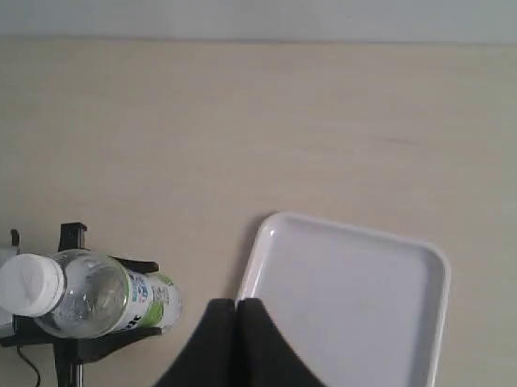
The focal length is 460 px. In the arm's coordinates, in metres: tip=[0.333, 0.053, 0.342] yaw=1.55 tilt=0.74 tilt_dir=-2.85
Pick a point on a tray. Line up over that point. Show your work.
Tray: at (354, 297)
Where the gripper would land: (325, 360)
Gap right in the picture ~ 0.033 m
Gap up in the picture ~ 0.061 m
Picture right, in the arm's axes = (cos(yaw), sin(yaw)) = (cos(1.55), sin(1.55)) = (0.021, 1.000)
Picture up, in the arm's axes = (-sin(yaw), cos(yaw)) = (-1.000, 0.021)
Move = gap right * picture right + gap up * picture up = 0.033 * (0.021, 1.000) + 0.061 * (-1.000, 0.021) = (-0.060, 0.034) m
Goal = tip + move = (0.333, 0.053) + (-0.060, 0.034) = (0.273, 0.087) m
Length of the move = sqrt((-0.060)**2 + 0.034**2) = 0.069 m
Already lined up (within 0.02 m)? 0.069 >= 0.02, so no
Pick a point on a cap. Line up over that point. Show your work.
Cap: at (30, 281)
Where the gripper would land: (325, 360)
Gap right in the picture ~ -0.164 m
Gap up in the picture ~ 0.041 m
Picture right, in the arm's axes = (cos(yaw), sin(yaw)) = (cos(1.55), sin(1.55)) = (0.021, 1.000)
Picture up, in the arm's axes = (-sin(yaw), cos(yaw)) = (-1.000, 0.021)
Move = gap right * picture right + gap up * picture up = -0.164 * (0.021, 1.000) + 0.041 * (-1.000, 0.021) = (-0.044, -0.163) m
Goal = tip + move = (0.333, 0.053) + (-0.044, -0.163) = (0.289, -0.110) m
Length of the move = sqrt((-0.044)**2 + (-0.163)**2) = 0.169 m
Already lined up (within 0.02 m)? 0.169 >= 0.02, so no
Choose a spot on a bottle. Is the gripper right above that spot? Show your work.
Bottle: at (78, 293)
Where the gripper would land: (325, 360)
Gap right in the picture ~ -0.153 m
Gap up in the picture ~ 0.039 m
Picture right, in the arm's axes = (cos(yaw), sin(yaw)) = (cos(1.55), sin(1.55)) = (0.021, 1.000)
Picture up, in the arm's axes = (-sin(yaw), cos(yaw)) = (-1.000, 0.021)
Move = gap right * picture right + gap up * picture up = -0.153 * (0.021, 1.000) + 0.039 * (-1.000, 0.021) = (-0.042, -0.152) m
Goal = tip + move = (0.333, 0.053) + (-0.042, -0.152) = (0.291, -0.099) m
Length of the move = sqrt((-0.042)**2 + (-0.152)**2) = 0.158 m
Lined up (within 0.02 m)? 0.158 >= 0.02, so no
